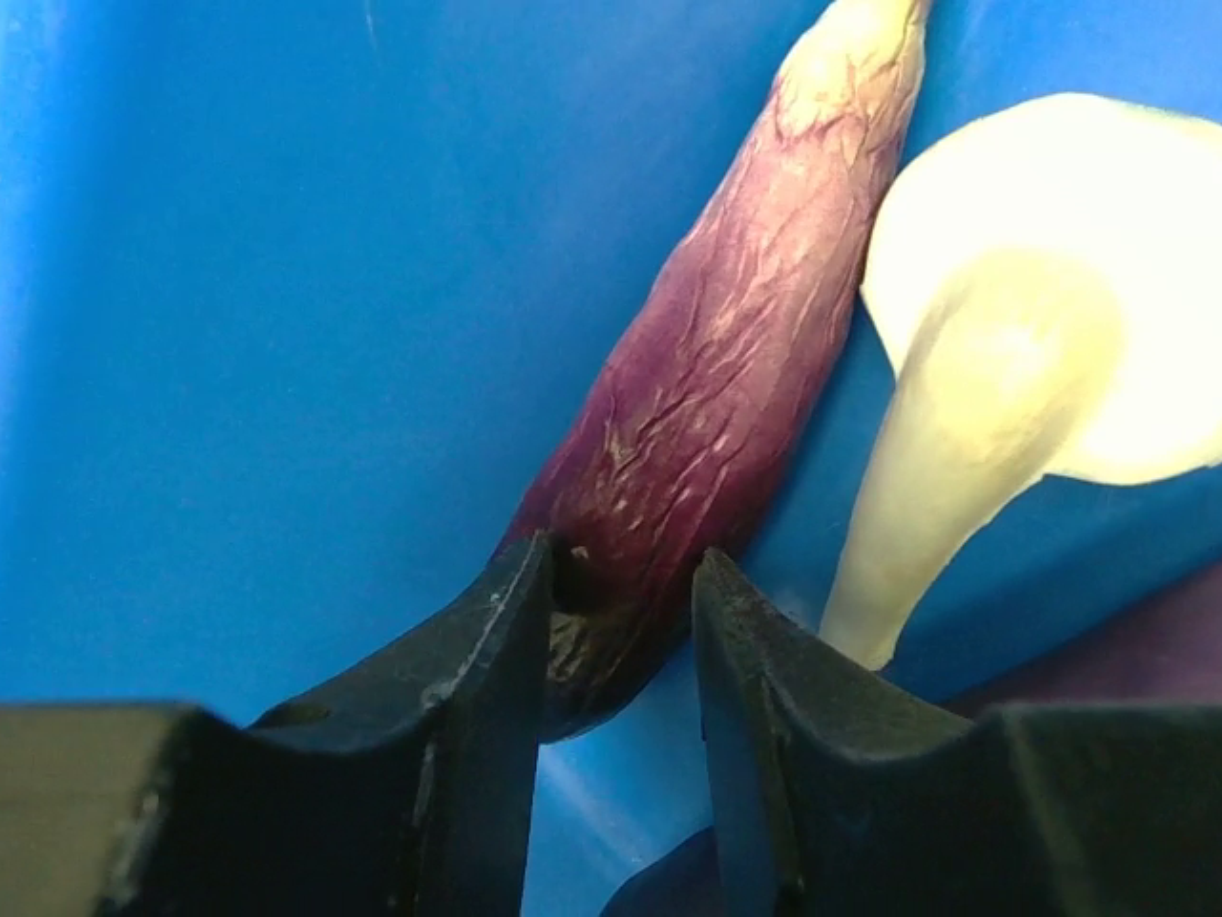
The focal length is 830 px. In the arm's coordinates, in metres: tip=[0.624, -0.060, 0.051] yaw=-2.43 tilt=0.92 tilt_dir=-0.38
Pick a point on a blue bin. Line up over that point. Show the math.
Blue bin: pixel (312, 218)
Going straight down, the gripper lands at: (621, 570)
Offset right in the picture ~ -0.012 m
Offset up in the picture ~ 0.054 m
Picture right, in the arm's axes = (cos(yaw), sin(yaw)) = (cos(-2.43), sin(-2.43)) = (-0.757, -0.653)
Picture up, in the arm's axes = (-sin(yaw), cos(yaw)) = (0.653, -0.757)
Move = offset right * picture right + offset up * picture up = -0.012 * (-0.757, -0.653) + 0.054 * (0.653, -0.757) = (0.044, -0.033) m
Target = tip + move = (0.624, -0.060) + (0.044, -0.033) = (0.668, -0.093) m
Distance to move = sqrt(0.044**2 + (-0.033)**2) = 0.055 m
Lined up already (within 0.02 m)? 0.055 >= 0.02, so no
